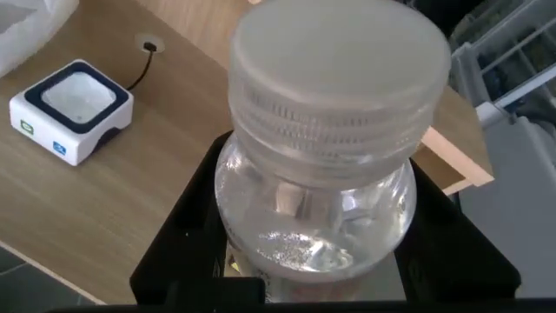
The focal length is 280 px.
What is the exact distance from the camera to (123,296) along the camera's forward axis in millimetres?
310

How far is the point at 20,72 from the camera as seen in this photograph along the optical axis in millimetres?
373

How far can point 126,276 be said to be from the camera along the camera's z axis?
318 millimetres

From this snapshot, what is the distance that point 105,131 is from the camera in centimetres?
36.1

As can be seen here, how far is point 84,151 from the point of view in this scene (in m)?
0.340

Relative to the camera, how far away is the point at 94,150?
0.358 m

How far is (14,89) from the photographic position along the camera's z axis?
358 millimetres

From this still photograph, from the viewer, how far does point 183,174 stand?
0.411 metres
